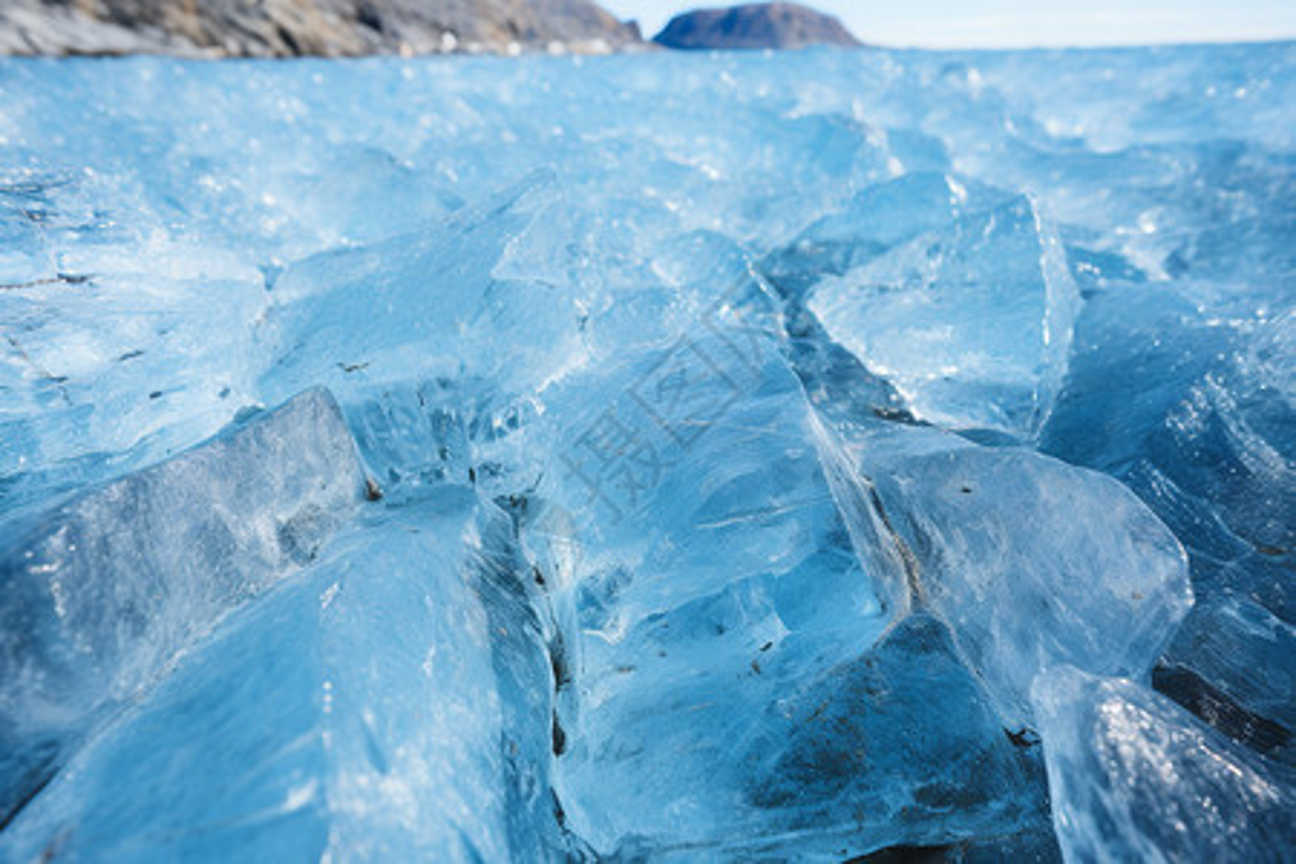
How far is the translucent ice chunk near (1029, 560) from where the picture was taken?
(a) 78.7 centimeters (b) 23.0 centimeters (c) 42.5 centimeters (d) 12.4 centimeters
(a) 78.7 centimeters
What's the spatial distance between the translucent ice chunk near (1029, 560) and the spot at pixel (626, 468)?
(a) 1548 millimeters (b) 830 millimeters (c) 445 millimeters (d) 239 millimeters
(c) 445 millimeters
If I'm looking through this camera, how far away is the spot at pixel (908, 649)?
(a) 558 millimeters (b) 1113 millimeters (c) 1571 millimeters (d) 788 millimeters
(d) 788 millimeters
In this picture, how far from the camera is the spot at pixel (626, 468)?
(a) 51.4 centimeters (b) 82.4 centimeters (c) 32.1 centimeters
(b) 82.4 centimeters
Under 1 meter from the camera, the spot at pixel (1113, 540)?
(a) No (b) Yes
(b) Yes
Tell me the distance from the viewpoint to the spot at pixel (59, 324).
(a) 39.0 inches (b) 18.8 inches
(a) 39.0 inches
